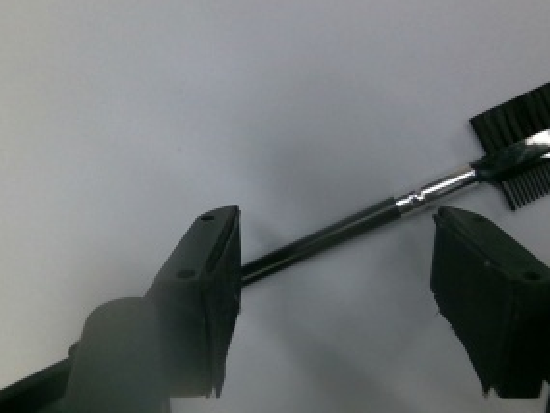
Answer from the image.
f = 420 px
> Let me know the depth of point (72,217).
About 140mm.
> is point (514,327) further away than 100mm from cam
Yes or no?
No.
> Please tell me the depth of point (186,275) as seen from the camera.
Looks like 70mm.
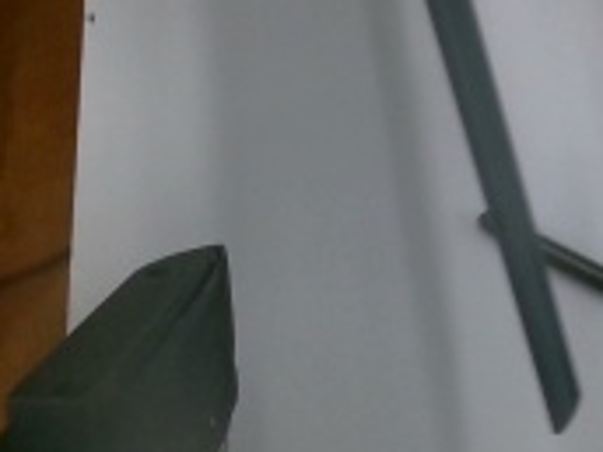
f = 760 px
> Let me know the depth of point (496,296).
About 174mm.
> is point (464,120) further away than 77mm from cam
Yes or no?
Yes.
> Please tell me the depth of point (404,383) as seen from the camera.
Looks like 178mm.
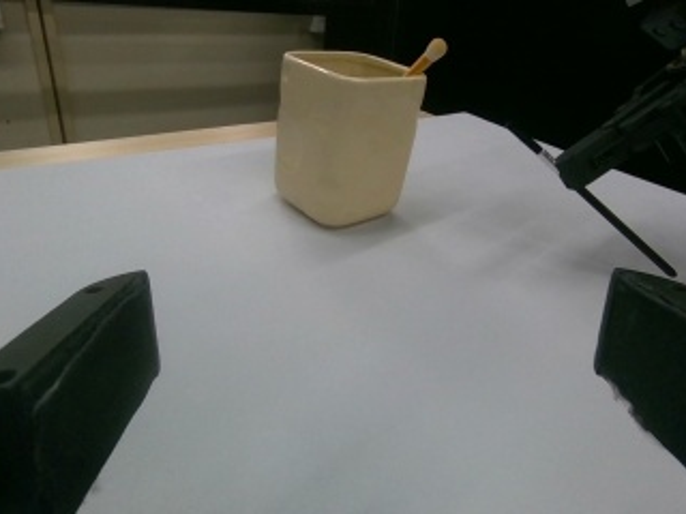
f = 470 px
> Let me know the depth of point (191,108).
About 1592mm.
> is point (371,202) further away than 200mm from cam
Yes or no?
Yes.
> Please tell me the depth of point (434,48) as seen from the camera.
Looks like 317mm.
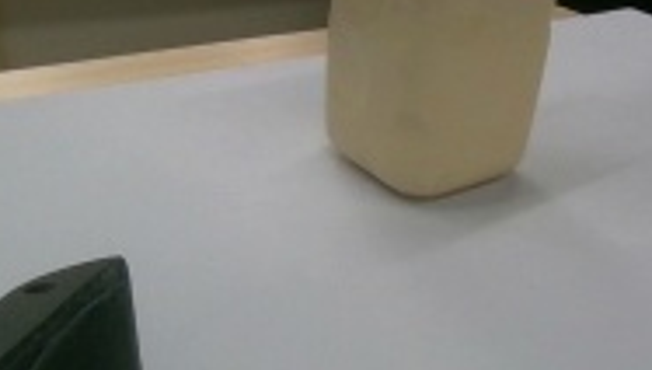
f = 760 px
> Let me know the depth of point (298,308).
About 279mm.
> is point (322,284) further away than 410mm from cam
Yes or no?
No.
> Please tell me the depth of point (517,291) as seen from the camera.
Looks like 293mm.
